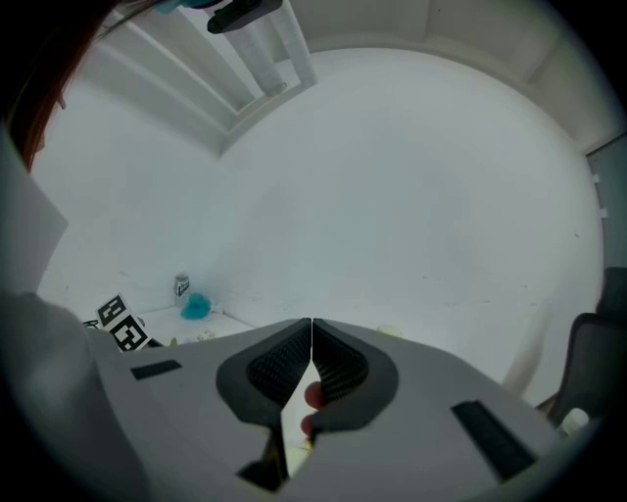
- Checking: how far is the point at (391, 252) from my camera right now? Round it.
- About 0.44 meters
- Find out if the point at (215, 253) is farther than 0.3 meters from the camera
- Yes
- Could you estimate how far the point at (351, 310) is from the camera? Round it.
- About 0.47 meters
